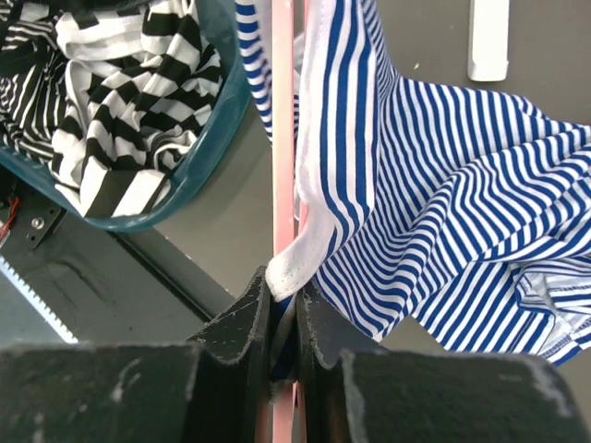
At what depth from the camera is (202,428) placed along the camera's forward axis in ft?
0.100

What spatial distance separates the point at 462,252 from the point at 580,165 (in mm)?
113

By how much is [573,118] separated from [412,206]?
0.167 meters

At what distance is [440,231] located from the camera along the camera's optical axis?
299mm

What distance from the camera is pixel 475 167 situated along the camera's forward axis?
0.305 meters

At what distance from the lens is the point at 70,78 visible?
33.1cm

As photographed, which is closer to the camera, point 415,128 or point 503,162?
point 503,162

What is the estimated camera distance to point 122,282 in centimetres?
40.7

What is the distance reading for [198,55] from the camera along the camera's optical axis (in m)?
0.350

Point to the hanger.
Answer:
(283, 111)

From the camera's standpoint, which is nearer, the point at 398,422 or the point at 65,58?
the point at 398,422

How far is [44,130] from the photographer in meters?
0.355

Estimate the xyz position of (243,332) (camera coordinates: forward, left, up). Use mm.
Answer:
(81, 12, -24)

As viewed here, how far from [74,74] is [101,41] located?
4.0cm

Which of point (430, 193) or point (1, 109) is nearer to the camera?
point (430, 193)

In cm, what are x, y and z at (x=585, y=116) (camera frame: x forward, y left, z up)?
(32.2, -26.1, 9.7)

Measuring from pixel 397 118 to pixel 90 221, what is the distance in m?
0.296

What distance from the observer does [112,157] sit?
31.7 cm
